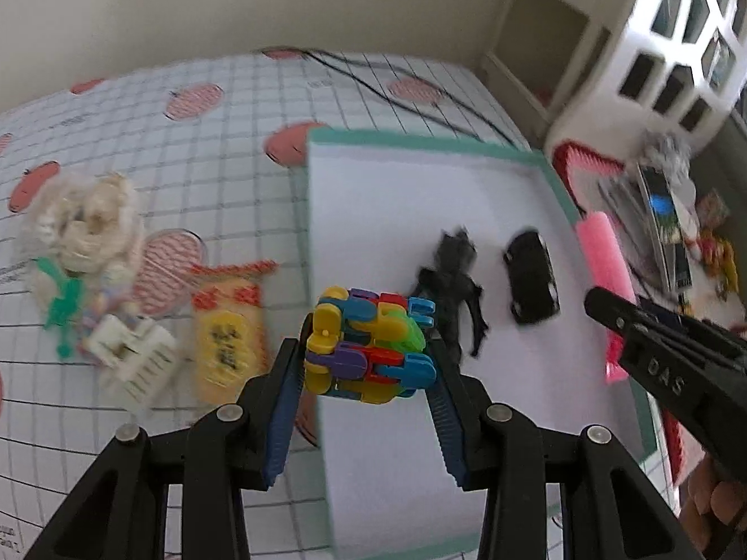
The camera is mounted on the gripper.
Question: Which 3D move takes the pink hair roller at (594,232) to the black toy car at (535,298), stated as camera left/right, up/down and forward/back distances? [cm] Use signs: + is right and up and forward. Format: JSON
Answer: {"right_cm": -3.1, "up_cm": -4.3, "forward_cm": 2.8}

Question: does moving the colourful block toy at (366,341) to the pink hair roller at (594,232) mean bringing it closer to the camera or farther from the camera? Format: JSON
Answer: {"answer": "farther"}

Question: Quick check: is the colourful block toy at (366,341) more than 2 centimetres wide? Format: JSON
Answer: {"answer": true}

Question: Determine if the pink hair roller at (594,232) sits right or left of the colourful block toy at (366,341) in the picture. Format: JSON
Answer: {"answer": "right"}

